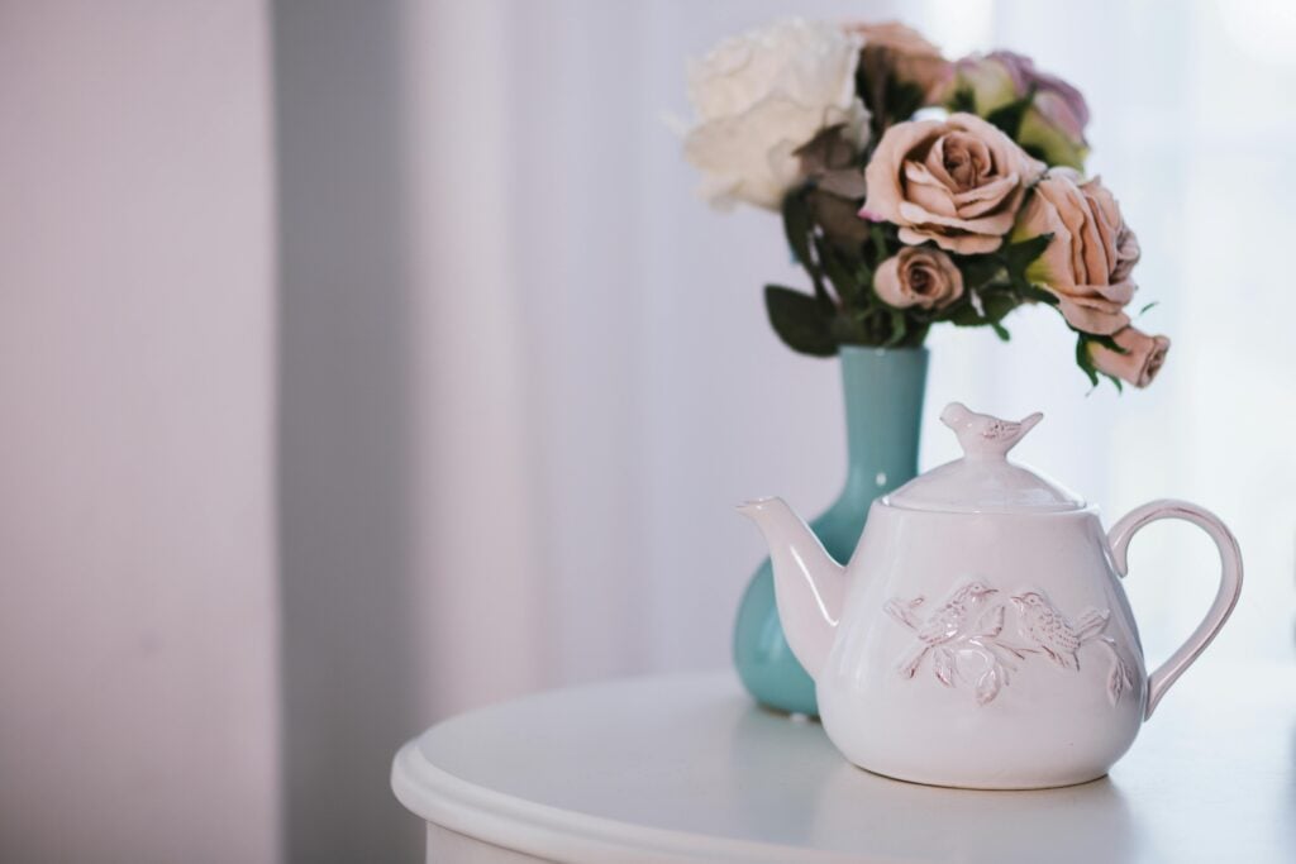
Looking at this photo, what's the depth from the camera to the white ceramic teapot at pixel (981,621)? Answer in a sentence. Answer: The distance from the camera to the white ceramic teapot at pixel (981,621) is 40.5 inches.
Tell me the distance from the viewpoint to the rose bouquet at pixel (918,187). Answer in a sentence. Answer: From where the picture was taken, the rose bouquet at pixel (918,187) is about 43.3 inches away.
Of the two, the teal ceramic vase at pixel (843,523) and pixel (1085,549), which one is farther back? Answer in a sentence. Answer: Between the teal ceramic vase at pixel (843,523) and pixel (1085,549), the object deeper in the scene is the teal ceramic vase at pixel (843,523).
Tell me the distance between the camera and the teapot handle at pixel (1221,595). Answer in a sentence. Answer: Seen from the camera, the teapot handle at pixel (1221,595) lies at a depth of 42.5 inches.
